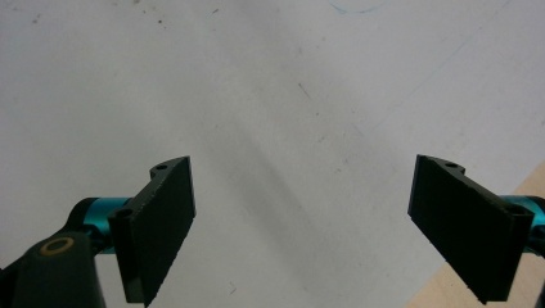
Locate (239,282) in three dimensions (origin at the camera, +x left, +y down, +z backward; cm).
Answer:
(2.4, 9.6, -20.7)

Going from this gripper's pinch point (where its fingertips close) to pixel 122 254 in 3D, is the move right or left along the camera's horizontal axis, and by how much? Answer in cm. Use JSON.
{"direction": "left", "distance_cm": 4.2}

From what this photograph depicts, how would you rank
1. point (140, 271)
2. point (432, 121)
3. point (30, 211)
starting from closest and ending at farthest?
point (140, 271) → point (30, 211) → point (432, 121)

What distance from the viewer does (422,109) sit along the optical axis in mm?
233

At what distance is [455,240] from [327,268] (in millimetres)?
150

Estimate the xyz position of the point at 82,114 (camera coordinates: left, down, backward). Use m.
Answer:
(0.135, -0.028, -0.198)

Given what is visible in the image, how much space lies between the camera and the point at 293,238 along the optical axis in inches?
8.42

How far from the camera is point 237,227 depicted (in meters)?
0.209

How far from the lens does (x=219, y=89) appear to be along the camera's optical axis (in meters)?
0.211

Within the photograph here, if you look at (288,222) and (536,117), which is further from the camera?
(536,117)

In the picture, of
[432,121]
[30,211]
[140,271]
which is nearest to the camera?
[140,271]

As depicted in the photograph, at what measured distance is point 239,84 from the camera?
0.699 ft

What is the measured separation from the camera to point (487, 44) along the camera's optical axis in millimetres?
245

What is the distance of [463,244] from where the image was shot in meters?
0.078

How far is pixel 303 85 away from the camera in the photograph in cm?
22.0

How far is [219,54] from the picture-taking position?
0.212m

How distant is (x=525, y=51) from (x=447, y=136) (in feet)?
0.363

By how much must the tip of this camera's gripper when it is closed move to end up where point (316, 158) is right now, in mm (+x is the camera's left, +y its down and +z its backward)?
(-26, -3, -107)

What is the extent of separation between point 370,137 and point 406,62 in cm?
7.2

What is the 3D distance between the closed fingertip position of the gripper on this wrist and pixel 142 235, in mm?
63

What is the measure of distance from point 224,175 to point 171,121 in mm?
56

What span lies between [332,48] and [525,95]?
0.600ft

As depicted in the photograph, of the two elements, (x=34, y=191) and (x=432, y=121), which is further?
(x=432, y=121)

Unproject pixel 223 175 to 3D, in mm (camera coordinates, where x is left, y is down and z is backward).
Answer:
(37, 16, -209)

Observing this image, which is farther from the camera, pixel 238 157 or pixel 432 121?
pixel 432 121

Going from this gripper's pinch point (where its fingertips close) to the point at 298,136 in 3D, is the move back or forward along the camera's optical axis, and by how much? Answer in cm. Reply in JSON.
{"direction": "forward", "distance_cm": 10.5}
